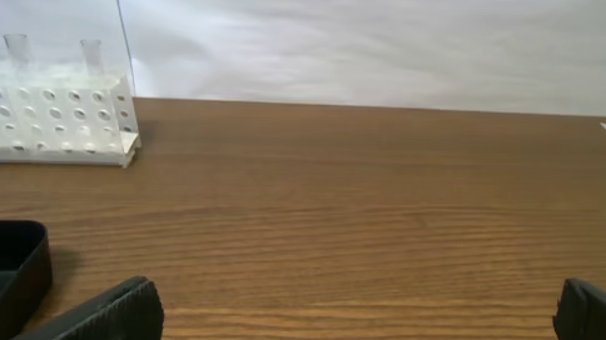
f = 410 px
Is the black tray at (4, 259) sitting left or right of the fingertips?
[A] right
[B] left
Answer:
[B] left
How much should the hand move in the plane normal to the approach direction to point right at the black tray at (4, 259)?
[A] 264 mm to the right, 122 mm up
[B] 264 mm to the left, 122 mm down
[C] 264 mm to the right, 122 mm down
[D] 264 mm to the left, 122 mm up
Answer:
[B] 264 mm to the left, 122 mm down
